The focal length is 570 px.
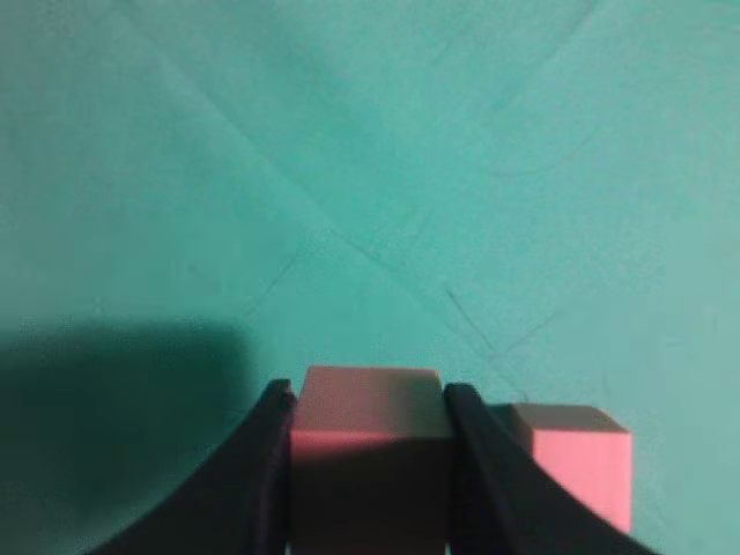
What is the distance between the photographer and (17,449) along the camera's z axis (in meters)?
0.20

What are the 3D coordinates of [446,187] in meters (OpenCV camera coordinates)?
(0.026, -0.024, 0.202)

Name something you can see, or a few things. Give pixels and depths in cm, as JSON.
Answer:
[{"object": "pink cube", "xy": [578, 457], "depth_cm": 17.5}]

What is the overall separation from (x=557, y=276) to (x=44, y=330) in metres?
0.18

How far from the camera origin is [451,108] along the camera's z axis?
0.20m

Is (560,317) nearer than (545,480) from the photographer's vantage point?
No

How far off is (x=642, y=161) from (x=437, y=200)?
0.07m

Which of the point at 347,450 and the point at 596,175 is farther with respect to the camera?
the point at 596,175

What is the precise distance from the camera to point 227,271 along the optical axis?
0.20 metres

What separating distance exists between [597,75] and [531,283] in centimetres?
7.6

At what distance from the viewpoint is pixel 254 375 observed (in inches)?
8.04

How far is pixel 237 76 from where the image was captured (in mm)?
205

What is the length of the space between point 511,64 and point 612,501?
14.7 centimetres

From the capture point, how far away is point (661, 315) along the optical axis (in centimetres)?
20.0

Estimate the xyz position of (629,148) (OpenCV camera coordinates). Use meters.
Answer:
(0.090, -0.038, 0.199)

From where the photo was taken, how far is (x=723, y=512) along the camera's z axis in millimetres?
201

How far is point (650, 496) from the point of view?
20.2 cm

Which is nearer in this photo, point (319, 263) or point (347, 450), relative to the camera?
point (347, 450)
